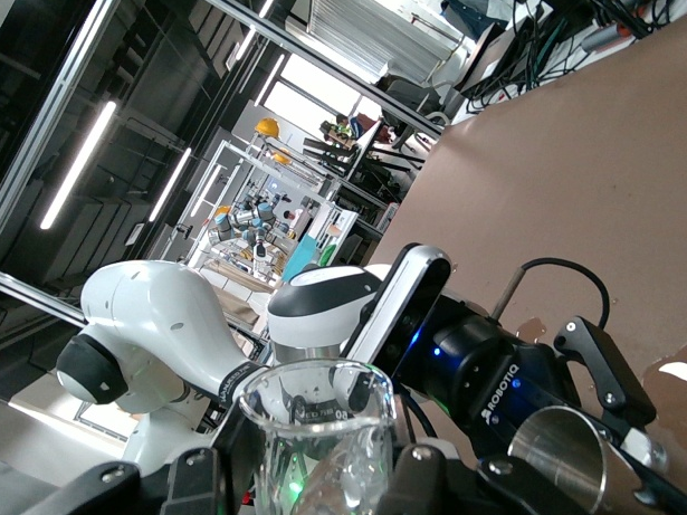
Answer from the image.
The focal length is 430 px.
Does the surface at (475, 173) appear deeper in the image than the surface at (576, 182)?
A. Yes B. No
A

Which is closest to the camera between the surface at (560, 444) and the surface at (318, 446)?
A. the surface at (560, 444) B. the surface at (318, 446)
B

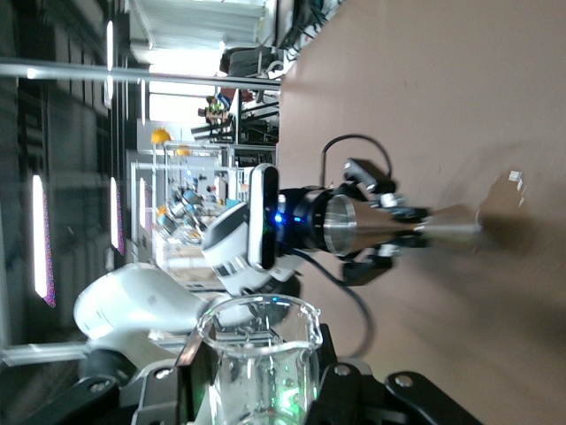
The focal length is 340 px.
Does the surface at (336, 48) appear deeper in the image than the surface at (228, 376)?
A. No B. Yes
B

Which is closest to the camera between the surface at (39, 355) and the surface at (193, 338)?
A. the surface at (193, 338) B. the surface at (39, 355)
A

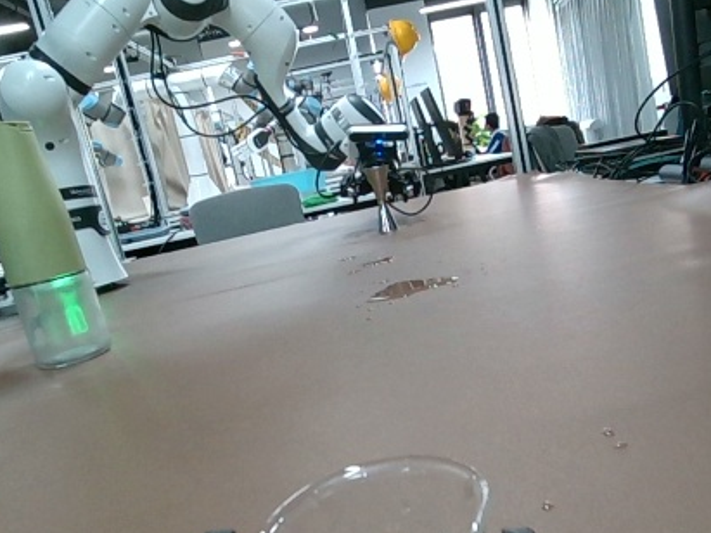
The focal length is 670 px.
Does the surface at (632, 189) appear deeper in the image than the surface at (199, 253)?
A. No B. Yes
A

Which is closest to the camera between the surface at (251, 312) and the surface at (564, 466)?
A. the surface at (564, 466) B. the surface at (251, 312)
A

